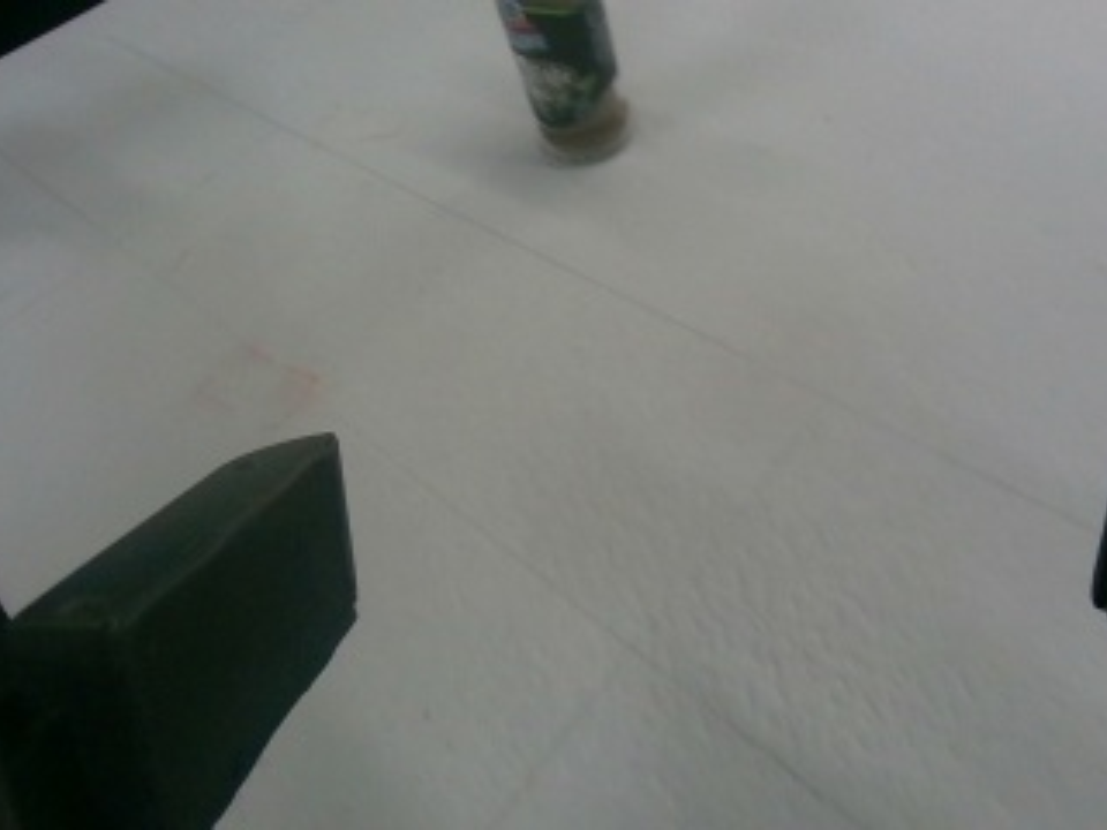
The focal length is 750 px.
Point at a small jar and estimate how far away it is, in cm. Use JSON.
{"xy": [558, 36], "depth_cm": 26.1}
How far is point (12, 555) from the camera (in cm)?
24.4
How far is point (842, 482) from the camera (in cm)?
21.0
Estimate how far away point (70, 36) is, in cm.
45.3
